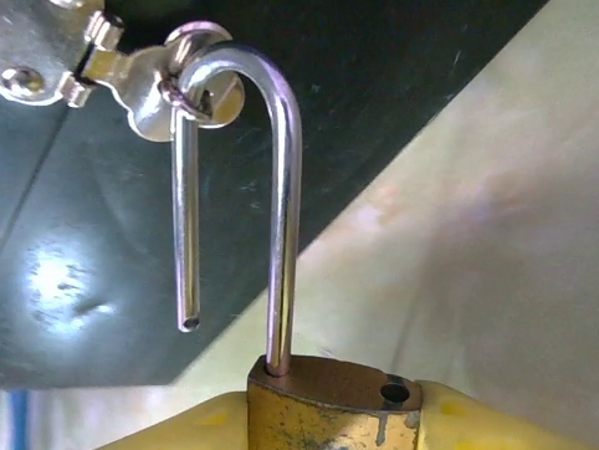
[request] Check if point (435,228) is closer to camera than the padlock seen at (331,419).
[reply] Nope
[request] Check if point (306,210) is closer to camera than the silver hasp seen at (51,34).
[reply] Nope
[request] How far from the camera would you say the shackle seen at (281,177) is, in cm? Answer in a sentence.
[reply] Measured from the camera, the shackle seen at (281,177) is 7.3 cm away.
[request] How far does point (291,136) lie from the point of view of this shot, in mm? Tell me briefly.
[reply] Looking through the camera, point (291,136) is about 71 mm away.
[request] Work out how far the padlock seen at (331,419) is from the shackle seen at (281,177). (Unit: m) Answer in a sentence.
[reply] The vector from the padlock seen at (331,419) to the shackle seen at (281,177) has a length of 0.038 m.
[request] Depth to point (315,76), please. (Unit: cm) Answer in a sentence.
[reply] Relative to the camera, point (315,76) sits at a depth of 9.3 cm.
